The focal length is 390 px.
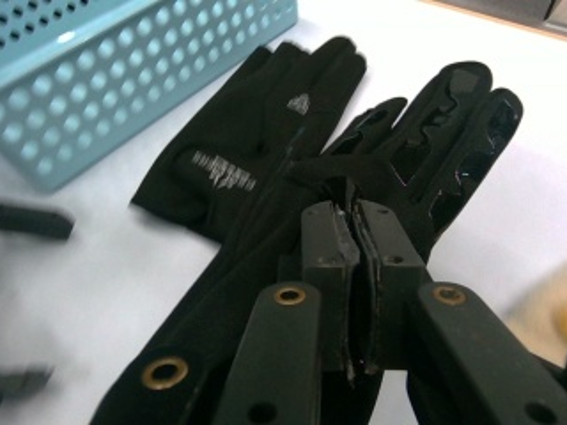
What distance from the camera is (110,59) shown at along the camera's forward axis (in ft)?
0.86

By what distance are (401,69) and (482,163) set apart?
0.18 metres

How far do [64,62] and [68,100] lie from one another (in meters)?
0.02

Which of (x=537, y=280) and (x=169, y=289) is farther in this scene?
(x=169, y=289)

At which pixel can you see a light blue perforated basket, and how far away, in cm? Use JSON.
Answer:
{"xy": [116, 73], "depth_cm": 26.9}

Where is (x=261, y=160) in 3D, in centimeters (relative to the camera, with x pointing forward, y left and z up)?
(25.8, 1.4, 3.5)

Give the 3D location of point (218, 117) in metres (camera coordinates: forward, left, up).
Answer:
(0.273, 0.045, 0.066)

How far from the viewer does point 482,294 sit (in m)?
0.20

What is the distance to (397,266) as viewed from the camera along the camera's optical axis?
0.07 metres

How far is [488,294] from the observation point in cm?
19.8

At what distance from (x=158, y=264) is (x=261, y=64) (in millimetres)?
180

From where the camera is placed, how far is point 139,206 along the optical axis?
24.6 cm

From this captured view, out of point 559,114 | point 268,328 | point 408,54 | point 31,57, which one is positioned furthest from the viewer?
point 31,57

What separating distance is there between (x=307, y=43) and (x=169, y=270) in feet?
0.77

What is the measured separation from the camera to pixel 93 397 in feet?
0.66

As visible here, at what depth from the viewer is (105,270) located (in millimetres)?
243

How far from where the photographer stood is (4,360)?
0.22 m
